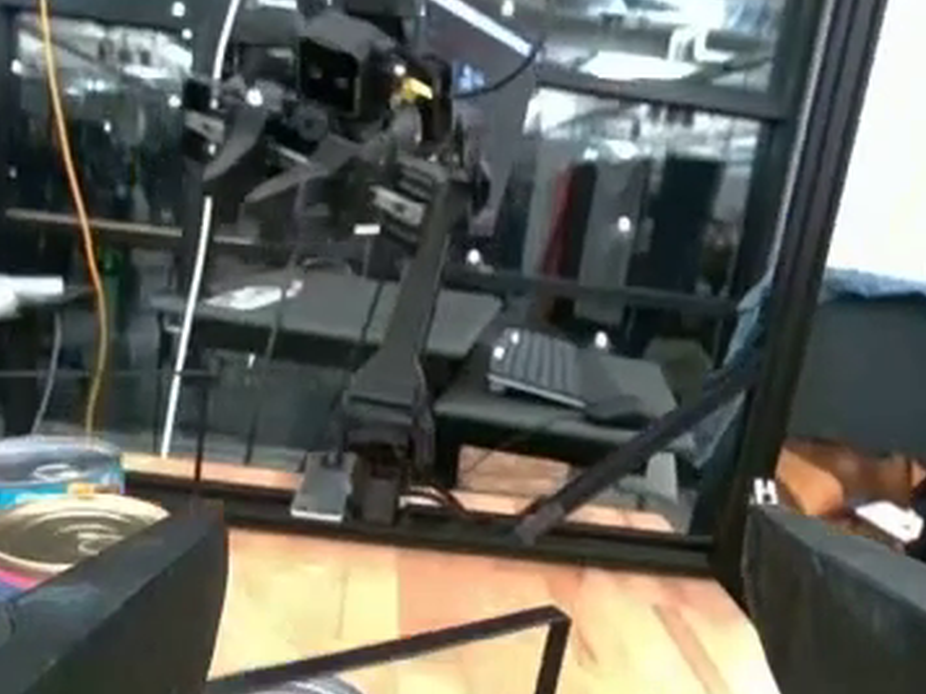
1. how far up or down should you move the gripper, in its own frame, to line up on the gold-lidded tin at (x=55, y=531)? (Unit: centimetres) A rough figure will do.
14 down
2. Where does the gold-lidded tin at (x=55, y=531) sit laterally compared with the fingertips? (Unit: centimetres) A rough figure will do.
18 to the left
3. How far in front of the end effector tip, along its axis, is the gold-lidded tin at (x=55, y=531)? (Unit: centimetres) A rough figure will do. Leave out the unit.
25
